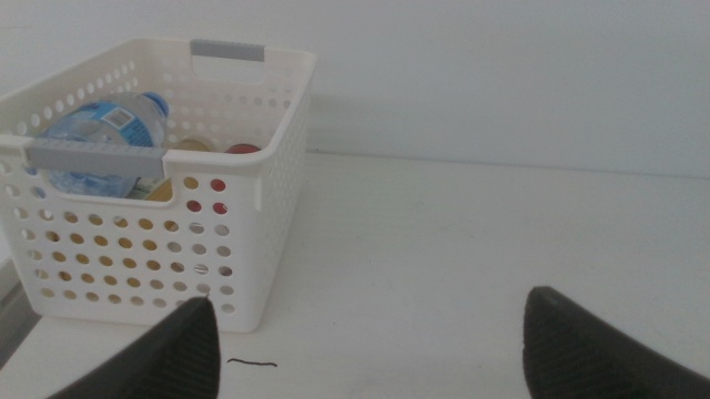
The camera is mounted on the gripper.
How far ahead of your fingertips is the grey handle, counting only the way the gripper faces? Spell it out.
forty-two centimetres
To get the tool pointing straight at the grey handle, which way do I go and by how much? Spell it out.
thirteen centimetres to the left, three centimetres up
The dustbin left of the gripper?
yes
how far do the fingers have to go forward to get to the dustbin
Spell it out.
nineteen centimetres
